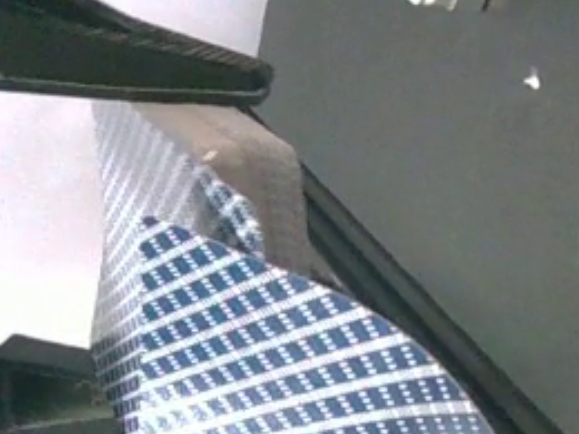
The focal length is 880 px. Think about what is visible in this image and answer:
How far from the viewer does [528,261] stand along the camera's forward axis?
329 millimetres

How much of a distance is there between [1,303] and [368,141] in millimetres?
343

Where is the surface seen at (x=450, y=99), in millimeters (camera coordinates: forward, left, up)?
(374, -70, 51)

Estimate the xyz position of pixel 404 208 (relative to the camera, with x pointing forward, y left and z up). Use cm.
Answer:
(40.8, -5.5, 0.4)

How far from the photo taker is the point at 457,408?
8.3 cm

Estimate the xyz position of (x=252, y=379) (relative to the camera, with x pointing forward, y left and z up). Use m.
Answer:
(0.103, 0.004, -0.019)

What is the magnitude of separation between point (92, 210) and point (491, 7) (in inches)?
15.09

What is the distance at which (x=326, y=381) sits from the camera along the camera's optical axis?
9.5 centimetres

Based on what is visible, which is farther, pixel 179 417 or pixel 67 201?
pixel 67 201

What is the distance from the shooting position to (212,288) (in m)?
0.11

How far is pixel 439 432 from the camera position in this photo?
0.276ft

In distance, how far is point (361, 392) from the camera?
91mm

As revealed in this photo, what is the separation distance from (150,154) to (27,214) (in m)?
0.52

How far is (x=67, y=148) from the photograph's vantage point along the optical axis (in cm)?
62.1

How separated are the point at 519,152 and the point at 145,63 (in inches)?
8.67

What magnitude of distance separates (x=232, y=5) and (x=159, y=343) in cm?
51.8

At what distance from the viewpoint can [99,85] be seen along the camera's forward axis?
0.14 metres

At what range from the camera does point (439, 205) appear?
382 millimetres

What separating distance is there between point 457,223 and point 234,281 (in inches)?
11.00
